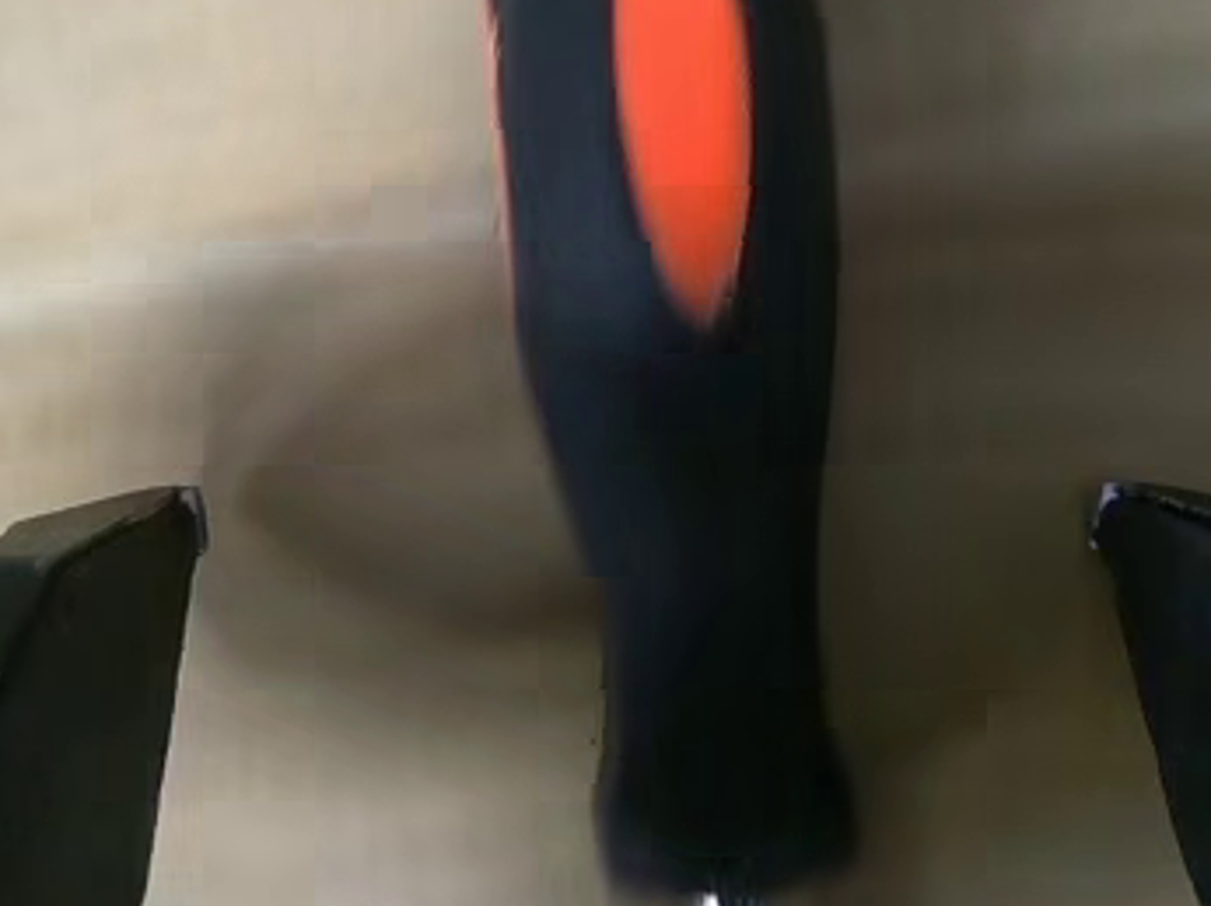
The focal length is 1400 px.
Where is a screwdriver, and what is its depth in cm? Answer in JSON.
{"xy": [659, 50], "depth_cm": 9.5}
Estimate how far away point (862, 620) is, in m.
0.108
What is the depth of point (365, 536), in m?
0.114
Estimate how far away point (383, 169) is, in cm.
11.8
